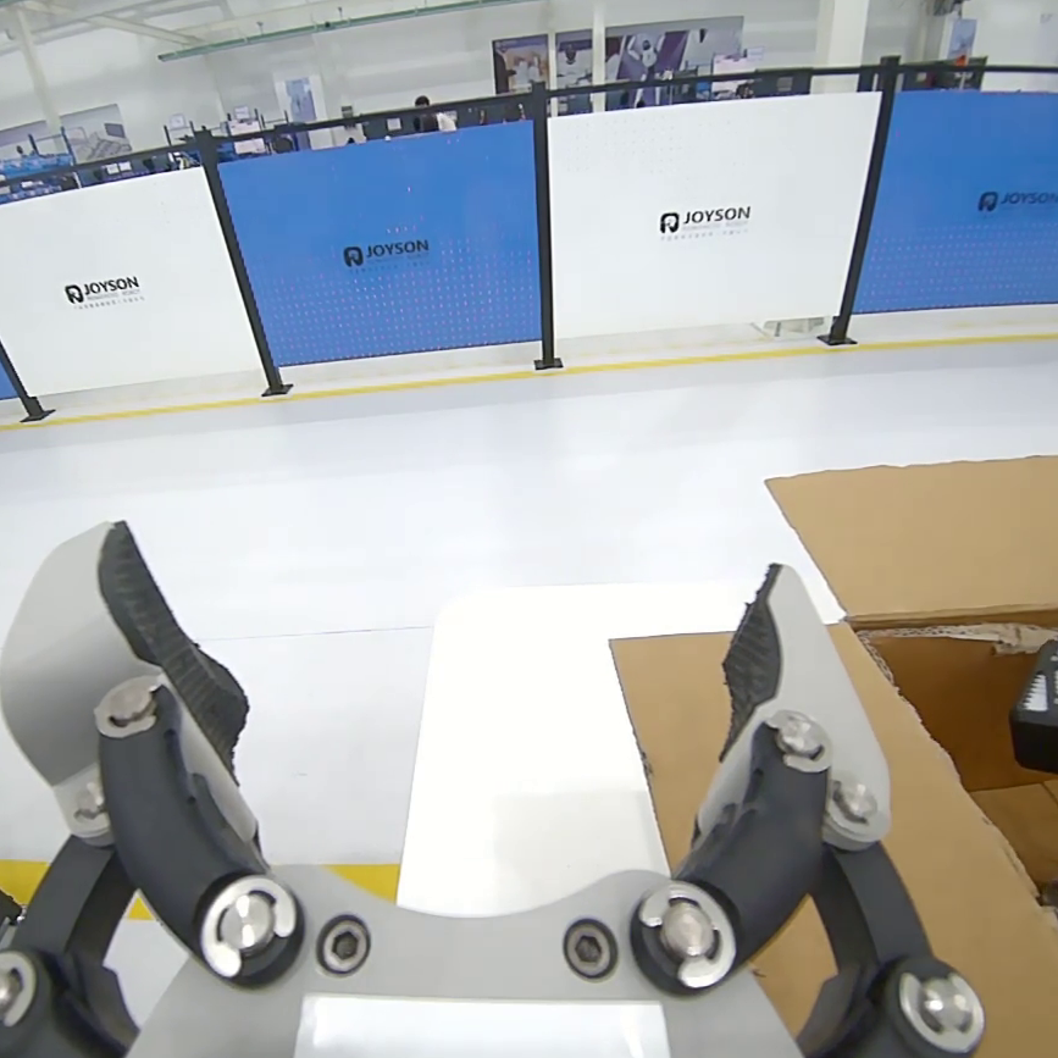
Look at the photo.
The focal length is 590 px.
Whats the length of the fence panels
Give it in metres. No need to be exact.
1.4
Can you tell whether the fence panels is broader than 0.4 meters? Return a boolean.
true
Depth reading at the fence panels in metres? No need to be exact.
2.6
